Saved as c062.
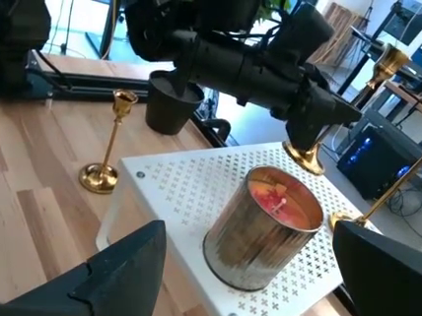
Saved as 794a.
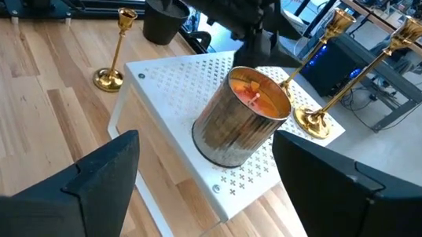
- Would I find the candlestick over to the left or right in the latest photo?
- right
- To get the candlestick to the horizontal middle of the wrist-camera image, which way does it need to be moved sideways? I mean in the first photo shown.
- right
